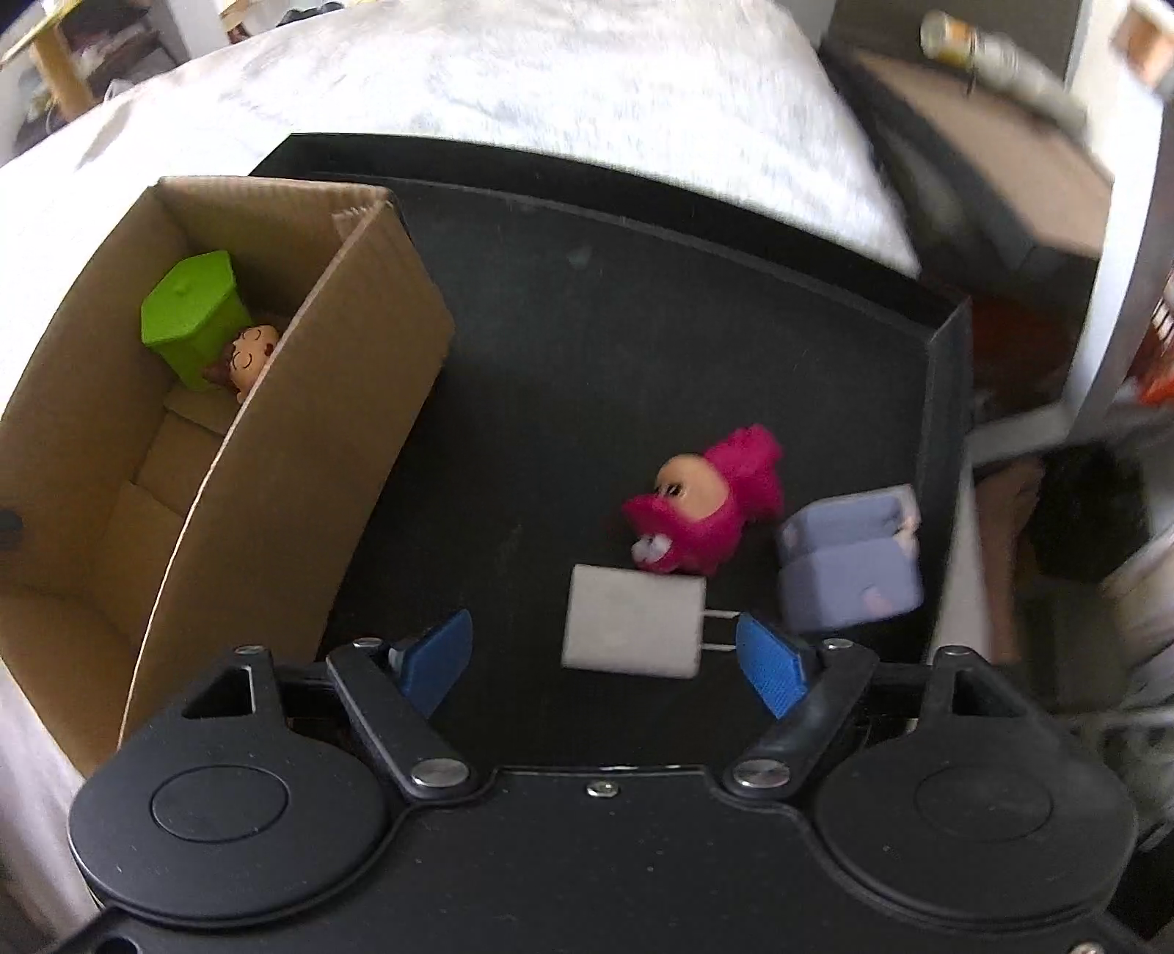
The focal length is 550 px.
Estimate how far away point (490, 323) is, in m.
0.230
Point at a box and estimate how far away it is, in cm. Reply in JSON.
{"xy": [279, 441], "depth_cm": 13.5}
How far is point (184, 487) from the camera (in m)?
0.196
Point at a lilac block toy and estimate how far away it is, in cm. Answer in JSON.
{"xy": [848, 562], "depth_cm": 17.5}
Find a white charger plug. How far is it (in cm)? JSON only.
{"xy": [632, 632], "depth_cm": 19.4}
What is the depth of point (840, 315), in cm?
23.9
